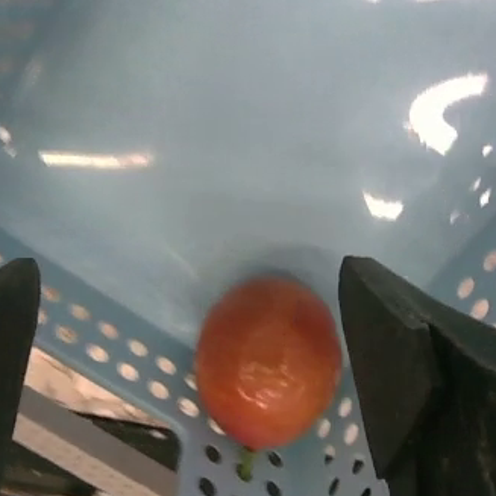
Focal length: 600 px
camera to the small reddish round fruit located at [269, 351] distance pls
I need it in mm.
226 millimetres
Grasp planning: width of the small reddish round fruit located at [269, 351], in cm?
6.3 centimetres
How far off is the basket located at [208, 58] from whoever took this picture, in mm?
233 millimetres
